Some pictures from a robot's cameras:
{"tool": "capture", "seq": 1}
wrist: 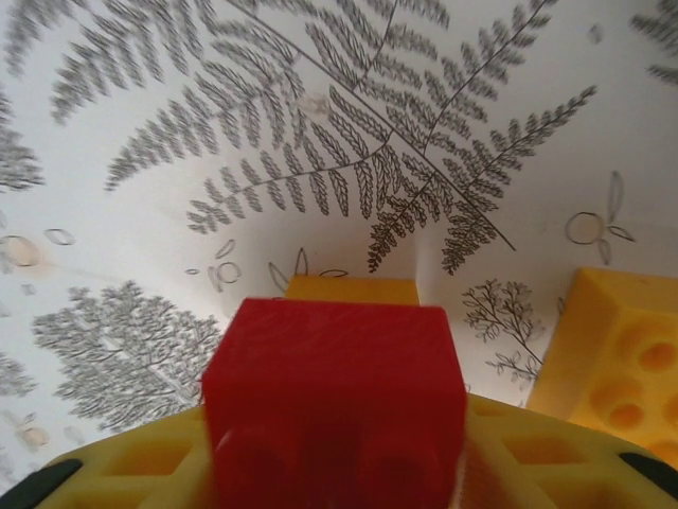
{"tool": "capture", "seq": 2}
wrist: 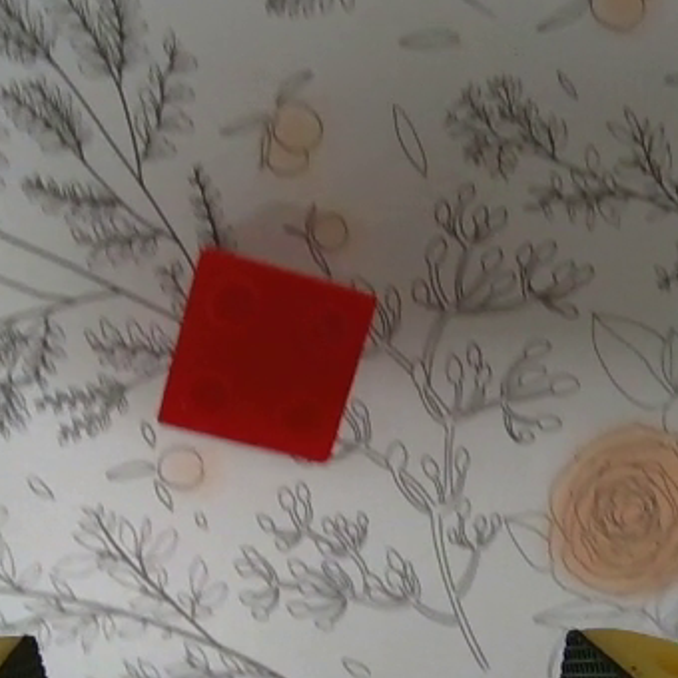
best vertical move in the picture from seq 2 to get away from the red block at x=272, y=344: down
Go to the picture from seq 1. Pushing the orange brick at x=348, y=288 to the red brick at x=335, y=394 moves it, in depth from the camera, closer
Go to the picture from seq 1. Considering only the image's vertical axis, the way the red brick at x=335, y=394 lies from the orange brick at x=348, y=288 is down.
